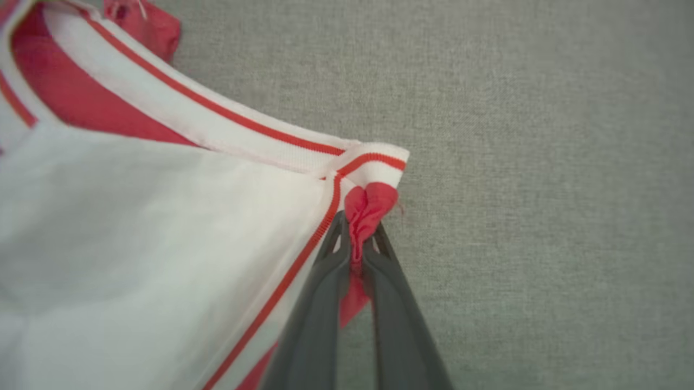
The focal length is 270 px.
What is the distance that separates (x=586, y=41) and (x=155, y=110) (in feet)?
0.745

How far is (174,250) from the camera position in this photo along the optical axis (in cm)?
10.5

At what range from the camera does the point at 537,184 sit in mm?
124

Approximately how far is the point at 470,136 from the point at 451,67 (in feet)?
0.123

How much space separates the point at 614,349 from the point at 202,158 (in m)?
0.203

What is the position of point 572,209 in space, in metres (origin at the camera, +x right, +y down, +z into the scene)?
(0.107, 0.007, 0.124)

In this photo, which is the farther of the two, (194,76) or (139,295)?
(194,76)

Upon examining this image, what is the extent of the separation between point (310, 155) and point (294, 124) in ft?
0.059

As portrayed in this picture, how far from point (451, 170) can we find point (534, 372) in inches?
3.71

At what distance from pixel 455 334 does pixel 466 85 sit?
0.115 m

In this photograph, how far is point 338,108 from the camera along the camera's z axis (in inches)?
4.91

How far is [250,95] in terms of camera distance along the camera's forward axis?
0.124 metres

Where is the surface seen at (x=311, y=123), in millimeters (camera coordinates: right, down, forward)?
(-16, -32, 123)

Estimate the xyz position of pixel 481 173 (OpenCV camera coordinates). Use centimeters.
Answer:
(6.3, -0.9, 12.3)

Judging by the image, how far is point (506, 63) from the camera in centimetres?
13.6

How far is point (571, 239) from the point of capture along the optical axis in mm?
121

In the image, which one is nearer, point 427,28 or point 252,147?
point 252,147

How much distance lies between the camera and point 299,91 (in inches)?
4.94

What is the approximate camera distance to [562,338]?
11.4cm

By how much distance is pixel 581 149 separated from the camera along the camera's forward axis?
0.425 ft

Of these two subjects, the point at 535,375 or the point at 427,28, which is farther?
the point at 427,28
